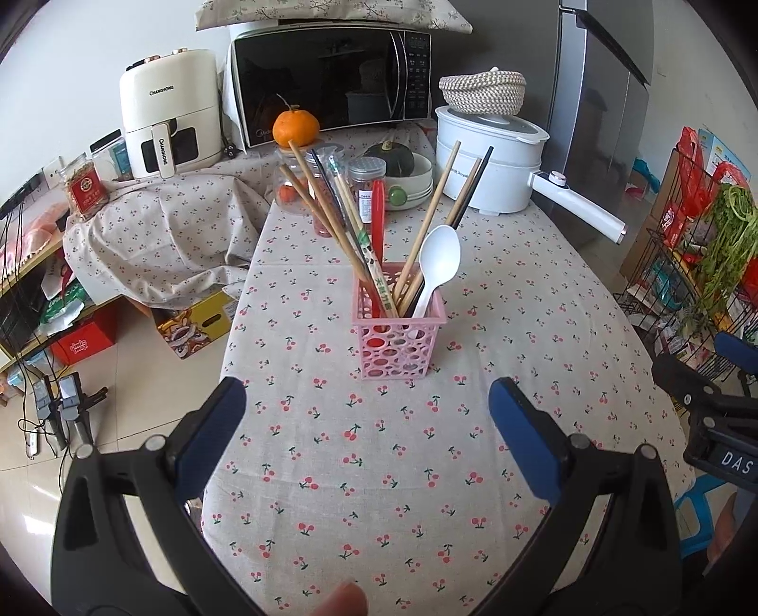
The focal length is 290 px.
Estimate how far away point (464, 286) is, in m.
0.391
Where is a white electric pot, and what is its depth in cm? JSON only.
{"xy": [509, 180], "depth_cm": 45.2}
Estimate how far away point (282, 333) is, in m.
0.340
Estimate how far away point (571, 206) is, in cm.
40.3
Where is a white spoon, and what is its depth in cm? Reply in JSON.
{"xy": [440, 249], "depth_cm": 23.1}
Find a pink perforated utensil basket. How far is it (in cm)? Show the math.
Position in the image: (396, 347)
Edges: (355, 328), (436, 336)
Apparent span = sqrt((436 - 355)**2 + (336 - 328)**2) = 81 px
True span ~ 7.0 cm
Distance from the camera = focal length * true span / apparent span = 290 * 7.0 / 81 = 25.1 cm
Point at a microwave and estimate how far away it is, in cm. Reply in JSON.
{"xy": [361, 73], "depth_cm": 48.7}
